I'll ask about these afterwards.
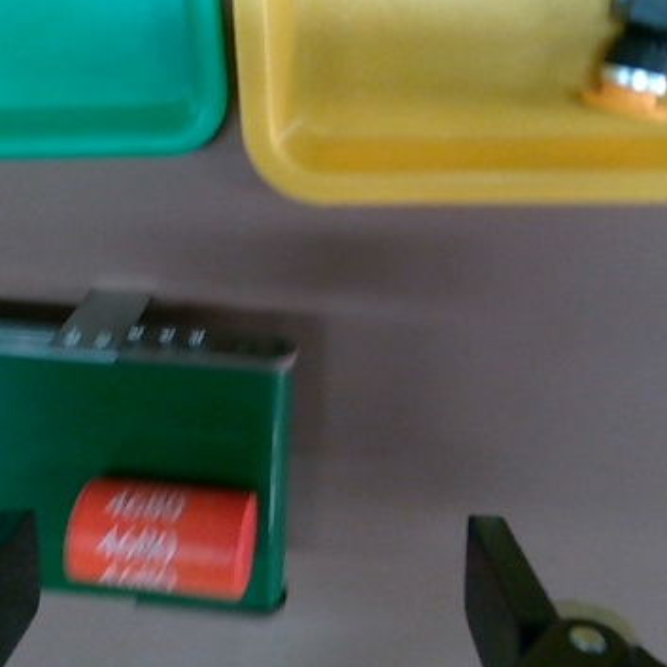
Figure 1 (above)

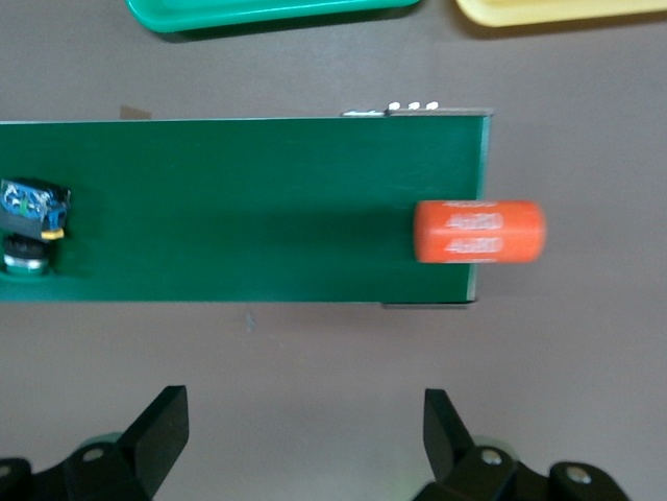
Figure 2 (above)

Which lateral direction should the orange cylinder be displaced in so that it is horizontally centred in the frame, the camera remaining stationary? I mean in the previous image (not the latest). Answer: right
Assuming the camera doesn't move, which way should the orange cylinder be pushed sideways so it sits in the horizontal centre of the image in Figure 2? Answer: left
